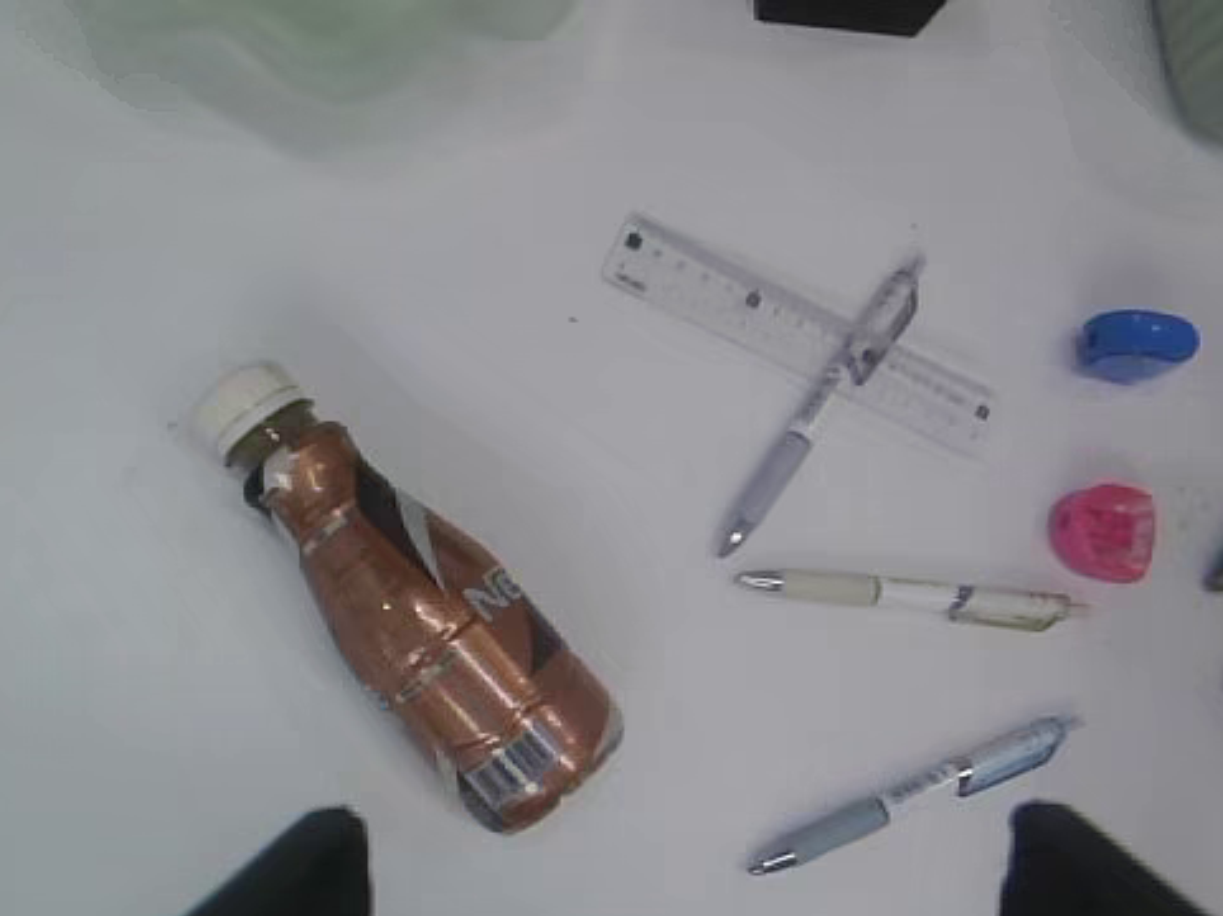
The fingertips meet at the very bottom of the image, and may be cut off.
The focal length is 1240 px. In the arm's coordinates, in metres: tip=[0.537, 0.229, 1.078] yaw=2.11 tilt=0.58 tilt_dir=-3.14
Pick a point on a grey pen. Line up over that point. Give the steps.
Grey pen: pixel (894, 305)
Where the gripper would land: (377, 774)
Gap right in the image ≈ 0.190 m
Gap up in the image ≈ 0.180 m
Image right, in the arm's axes = (cos(yaw), sin(yaw)) = (cos(2.11), sin(2.11)) = (-0.513, 0.858)
Image up, in the arm's axes = (-sin(yaw), cos(yaw)) = (-0.858, -0.513)
Move = gap right × image right + gap up × image up = 0.190 × (-0.513, 0.858) + 0.180 × (-0.858, -0.513) = (-0.252, 0.071) m
Target = tip + move = (0.537, 0.229) + (-0.252, 0.071) = (0.285, 0.300) m
Distance to move = √((-0.252)² + 0.071²) = 0.262 m
Lined up to begin with (within 0.02 m)? 0.262 ≥ 0.02, so no
